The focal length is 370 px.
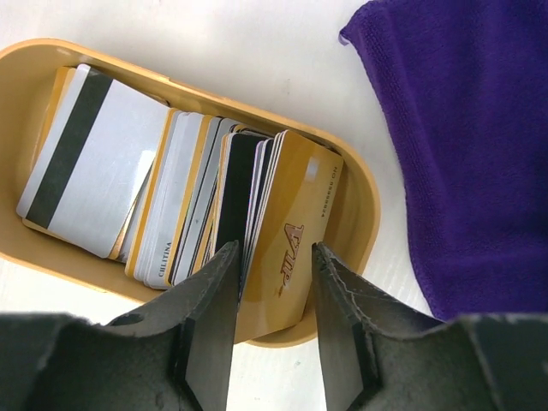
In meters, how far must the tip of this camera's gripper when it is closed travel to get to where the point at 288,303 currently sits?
0.034

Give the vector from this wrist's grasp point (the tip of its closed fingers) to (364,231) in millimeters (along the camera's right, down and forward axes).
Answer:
(43, -5, 29)

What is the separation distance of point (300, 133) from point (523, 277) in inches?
5.85

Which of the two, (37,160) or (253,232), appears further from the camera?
(37,160)

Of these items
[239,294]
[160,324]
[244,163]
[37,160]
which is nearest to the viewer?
[160,324]

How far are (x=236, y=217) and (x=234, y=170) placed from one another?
0.020 metres

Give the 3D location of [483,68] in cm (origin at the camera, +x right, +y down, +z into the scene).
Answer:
(10.7, -7.0, 18.7)

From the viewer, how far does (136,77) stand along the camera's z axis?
17.3 cm

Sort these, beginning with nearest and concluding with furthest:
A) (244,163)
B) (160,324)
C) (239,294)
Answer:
(160,324)
(239,294)
(244,163)

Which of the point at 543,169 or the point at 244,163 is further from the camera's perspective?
the point at 543,169

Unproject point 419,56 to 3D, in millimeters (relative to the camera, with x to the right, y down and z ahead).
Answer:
(76, -77, 190)

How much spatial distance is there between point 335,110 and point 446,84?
0.059 m

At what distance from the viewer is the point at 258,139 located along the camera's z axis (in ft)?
0.528

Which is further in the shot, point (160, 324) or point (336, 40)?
point (336, 40)

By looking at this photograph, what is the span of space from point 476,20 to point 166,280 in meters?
0.202

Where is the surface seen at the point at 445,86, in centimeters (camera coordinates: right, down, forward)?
(8.9, -6.2, 19.1)

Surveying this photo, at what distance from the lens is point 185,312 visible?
0.079 m

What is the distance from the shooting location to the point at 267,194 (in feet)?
0.477

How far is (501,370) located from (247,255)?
120mm

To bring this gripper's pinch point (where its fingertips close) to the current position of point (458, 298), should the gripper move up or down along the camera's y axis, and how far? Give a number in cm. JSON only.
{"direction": "down", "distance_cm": 3.4}

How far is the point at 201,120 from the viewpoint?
178 mm

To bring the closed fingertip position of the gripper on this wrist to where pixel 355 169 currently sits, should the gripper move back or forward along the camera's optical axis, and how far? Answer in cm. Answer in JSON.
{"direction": "forward", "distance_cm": 2.5}

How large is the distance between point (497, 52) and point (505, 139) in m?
0.044

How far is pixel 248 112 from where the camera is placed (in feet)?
0.530

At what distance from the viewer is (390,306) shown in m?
0.082

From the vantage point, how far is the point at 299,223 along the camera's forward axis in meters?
0.162

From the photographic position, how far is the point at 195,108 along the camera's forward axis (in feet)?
0.599
